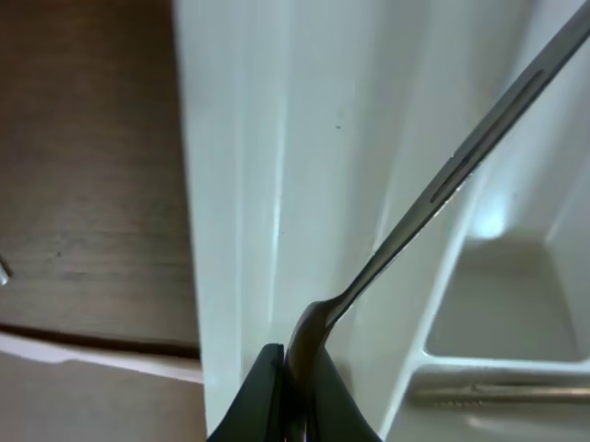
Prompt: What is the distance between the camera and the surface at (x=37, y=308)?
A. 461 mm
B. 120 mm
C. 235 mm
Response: C.

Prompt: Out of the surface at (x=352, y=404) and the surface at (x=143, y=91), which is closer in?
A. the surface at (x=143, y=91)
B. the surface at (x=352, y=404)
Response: B.

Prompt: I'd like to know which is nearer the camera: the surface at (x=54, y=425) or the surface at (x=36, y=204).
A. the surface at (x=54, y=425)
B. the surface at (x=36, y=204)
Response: B.

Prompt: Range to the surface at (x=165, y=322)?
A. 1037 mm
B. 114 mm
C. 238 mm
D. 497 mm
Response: C.

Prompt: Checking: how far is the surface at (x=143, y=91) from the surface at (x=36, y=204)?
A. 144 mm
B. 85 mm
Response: B.

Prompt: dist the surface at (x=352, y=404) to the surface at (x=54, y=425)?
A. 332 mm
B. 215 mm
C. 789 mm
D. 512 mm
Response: A.

